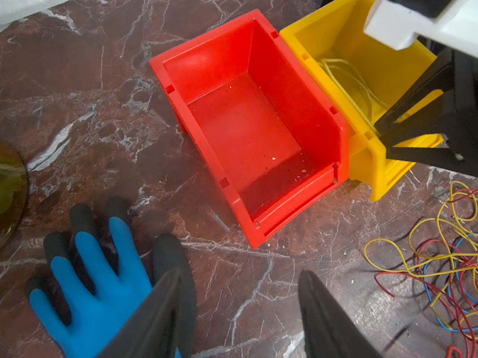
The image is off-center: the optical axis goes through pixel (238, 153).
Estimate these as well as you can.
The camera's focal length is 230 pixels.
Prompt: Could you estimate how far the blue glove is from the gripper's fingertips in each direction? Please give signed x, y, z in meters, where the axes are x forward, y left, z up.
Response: (0.095, 0.115, -0.074)

